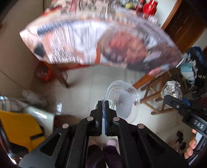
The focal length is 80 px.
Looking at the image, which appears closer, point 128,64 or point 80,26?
point 80,26

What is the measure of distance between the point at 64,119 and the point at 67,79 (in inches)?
17.54

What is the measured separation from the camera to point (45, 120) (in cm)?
31.6

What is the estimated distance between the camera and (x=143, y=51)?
0.258m

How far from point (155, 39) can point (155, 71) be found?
0.207 m

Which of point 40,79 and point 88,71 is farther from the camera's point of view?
point 88,71

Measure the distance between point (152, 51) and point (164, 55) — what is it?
65mm

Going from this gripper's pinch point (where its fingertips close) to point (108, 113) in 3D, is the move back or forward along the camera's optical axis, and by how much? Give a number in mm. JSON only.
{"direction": "back", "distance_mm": 36}

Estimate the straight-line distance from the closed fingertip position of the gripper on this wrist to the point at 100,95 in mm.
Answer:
728

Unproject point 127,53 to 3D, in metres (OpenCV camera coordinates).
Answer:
(0.091, -0.115, 0.275)

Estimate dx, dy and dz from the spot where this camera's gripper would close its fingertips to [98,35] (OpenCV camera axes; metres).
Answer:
(-0.016, -0.185, 0.083)

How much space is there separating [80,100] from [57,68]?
0.424m

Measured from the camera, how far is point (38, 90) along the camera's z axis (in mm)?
703

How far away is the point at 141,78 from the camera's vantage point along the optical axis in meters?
0.569

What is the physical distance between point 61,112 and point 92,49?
721 mm

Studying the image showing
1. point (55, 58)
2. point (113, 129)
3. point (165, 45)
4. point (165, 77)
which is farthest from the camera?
point (165, 77)

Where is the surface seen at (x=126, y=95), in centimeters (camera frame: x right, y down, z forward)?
(4.5, 2.4, 15.4)

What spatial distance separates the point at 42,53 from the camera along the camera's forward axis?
0.267m

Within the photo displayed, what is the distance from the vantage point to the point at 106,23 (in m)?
0.183

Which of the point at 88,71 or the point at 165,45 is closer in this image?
the point at 165,45

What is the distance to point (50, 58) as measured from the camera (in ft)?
1.010

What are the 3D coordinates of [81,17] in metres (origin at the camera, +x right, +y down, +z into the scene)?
(-0.067, -0.202, 0.172)

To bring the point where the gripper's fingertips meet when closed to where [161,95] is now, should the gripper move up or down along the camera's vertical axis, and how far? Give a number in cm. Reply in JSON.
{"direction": "down", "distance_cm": 5.7}

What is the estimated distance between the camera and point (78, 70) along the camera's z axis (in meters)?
0.920

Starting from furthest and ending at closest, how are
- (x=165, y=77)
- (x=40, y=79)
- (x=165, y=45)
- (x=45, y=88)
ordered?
(x=45, y=88) → (x=40, y=79) → (x=165, y=77) → (x=165, y=45)

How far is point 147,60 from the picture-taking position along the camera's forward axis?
29.4 cm

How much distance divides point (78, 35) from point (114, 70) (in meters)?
0.832
